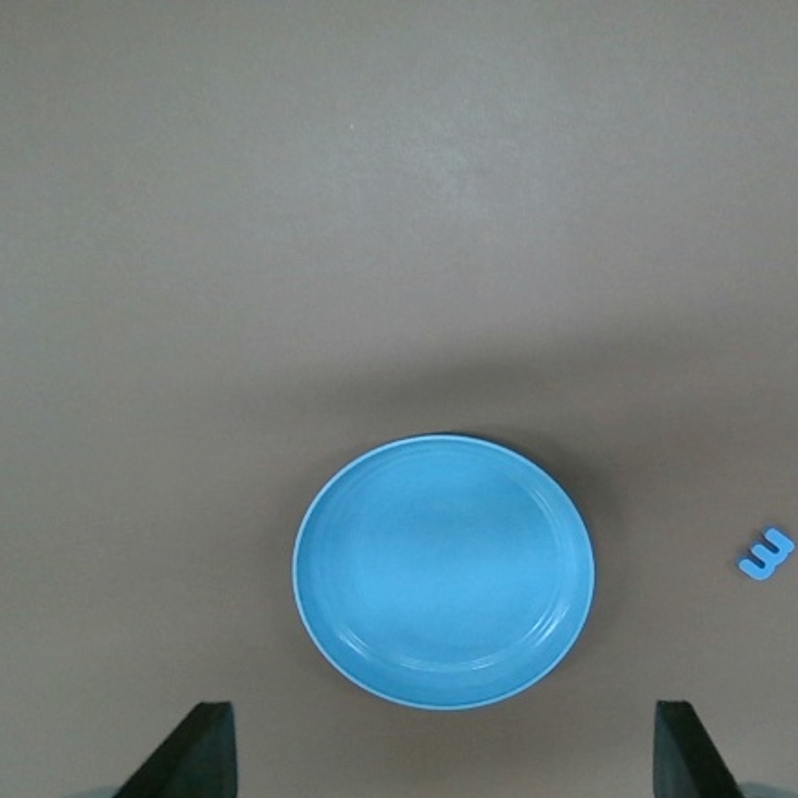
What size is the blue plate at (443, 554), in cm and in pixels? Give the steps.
Physical size ≈ 19.6 cm
Opposite edges: (294, 572), (593, 572)
Size in the image = 593 − 294 = 299 px
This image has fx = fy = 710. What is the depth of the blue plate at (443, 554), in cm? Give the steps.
Distance from the camera = focal length × physical size ÷ size in the image = 710 × 19.6 ÷ 299 = 46.5 cm
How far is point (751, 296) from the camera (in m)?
0.45
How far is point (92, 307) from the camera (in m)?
0.44
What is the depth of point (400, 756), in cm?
53.1
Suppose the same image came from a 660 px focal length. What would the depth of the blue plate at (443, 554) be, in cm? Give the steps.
Distance from the camera = focal length × physical size ÷ size in the image = 660 × 19.6 ÷ 299 = 43.3 cm
